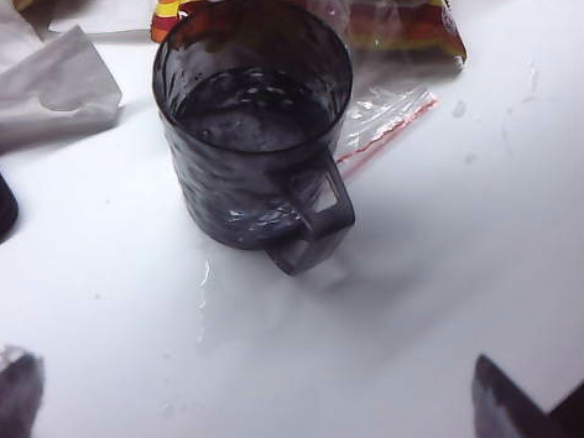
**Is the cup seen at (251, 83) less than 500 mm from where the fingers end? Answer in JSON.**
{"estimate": true}

